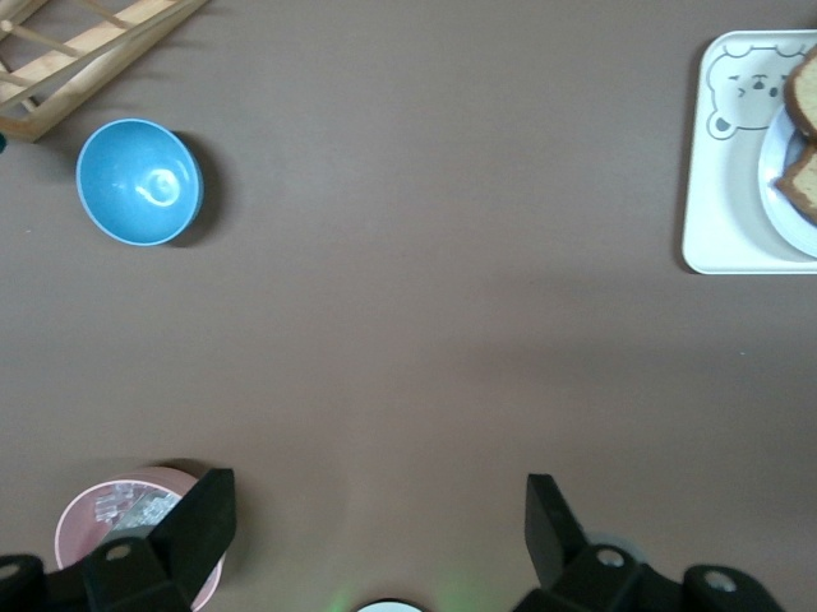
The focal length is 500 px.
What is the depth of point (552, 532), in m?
0.120
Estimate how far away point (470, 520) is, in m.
0.663
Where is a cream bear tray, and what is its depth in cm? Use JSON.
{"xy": [730, 235], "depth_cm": 58.5}
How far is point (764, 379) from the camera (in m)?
0.619
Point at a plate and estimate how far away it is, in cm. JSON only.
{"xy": [784, 143], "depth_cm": 53.9}
